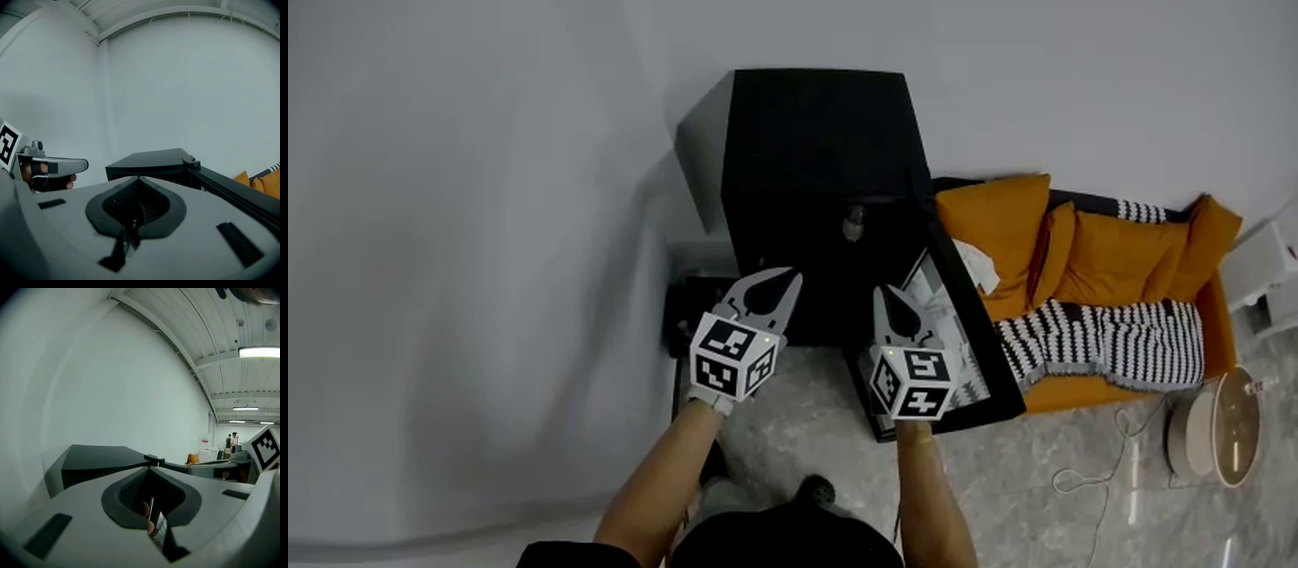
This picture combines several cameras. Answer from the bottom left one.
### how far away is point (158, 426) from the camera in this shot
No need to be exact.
Around 90 cm.

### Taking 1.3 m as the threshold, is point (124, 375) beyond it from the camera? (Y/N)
N.

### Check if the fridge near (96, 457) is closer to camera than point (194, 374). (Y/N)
Y.

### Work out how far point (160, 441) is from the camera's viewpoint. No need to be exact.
Around 94 cm.

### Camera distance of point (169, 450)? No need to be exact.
Around 106 cm.

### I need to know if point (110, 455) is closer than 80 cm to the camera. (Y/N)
Y.

